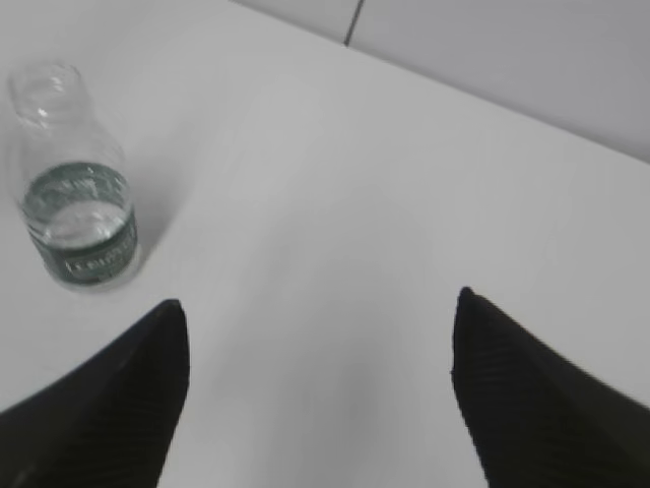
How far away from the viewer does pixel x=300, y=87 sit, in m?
Around 0.486 m

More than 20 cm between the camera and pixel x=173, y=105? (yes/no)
Yes

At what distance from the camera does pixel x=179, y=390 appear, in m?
Around 0.111 m

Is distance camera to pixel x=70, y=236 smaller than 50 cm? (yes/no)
Yes

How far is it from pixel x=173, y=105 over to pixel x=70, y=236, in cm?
Around 21.5 cm

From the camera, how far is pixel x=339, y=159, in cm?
Around 44.9 cm

